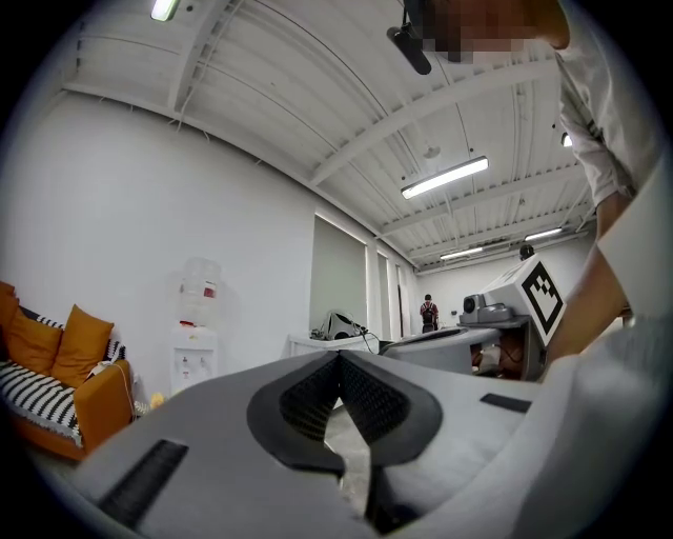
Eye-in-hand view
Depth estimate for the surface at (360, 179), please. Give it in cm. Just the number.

228

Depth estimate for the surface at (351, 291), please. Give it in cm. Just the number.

275

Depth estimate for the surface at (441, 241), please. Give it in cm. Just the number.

402

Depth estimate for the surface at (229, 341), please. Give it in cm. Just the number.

113

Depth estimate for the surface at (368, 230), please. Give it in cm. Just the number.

350

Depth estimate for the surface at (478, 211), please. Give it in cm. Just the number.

265

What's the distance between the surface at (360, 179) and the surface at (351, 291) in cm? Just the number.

186

